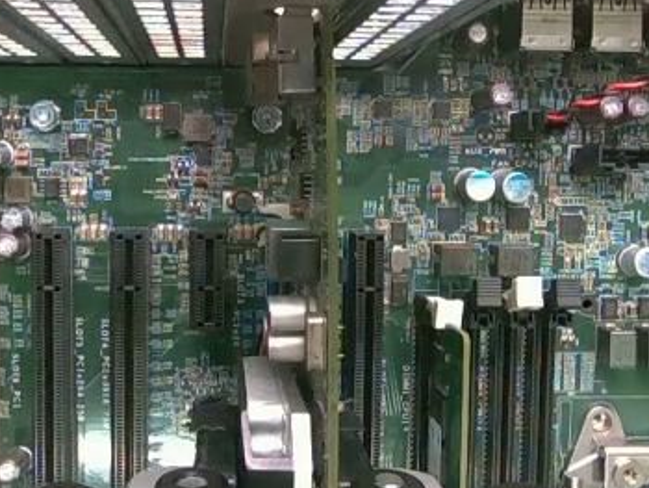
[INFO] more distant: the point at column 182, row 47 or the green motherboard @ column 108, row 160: The green motherboard @ column 108, row 160.
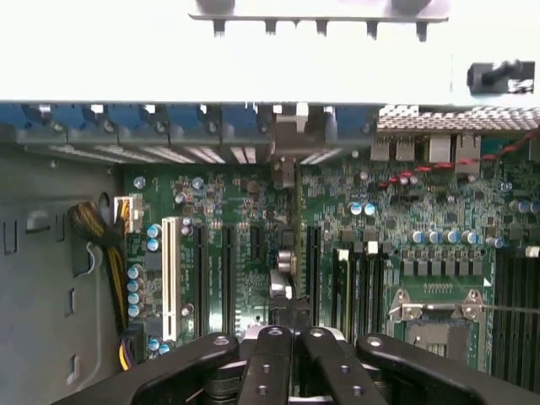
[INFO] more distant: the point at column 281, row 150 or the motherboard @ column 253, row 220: The motherboard @ column 253, row 220.
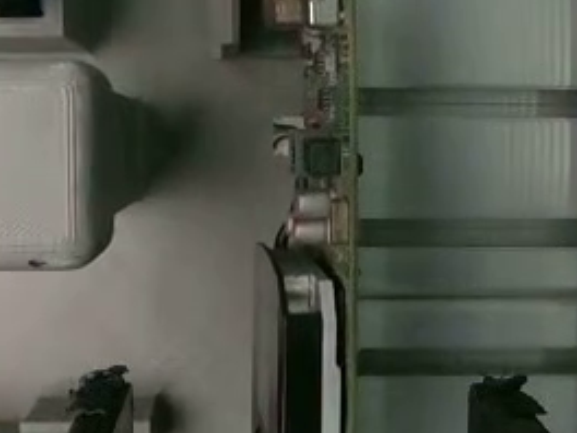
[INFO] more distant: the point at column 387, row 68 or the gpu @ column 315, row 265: The point at column 387, row 68.
